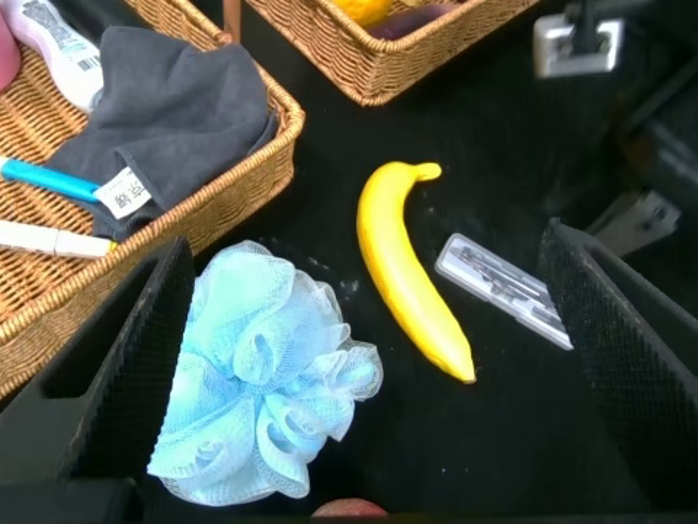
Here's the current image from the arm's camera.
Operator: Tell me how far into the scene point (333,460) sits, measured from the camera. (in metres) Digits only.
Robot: 0.306
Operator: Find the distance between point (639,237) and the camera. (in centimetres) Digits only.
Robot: 27.2
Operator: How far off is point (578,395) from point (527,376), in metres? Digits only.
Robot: 0.041
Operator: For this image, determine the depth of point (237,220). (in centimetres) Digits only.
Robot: 35.8
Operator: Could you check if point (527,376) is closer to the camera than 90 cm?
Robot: yep
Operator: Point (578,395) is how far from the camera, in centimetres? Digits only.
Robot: 36.0
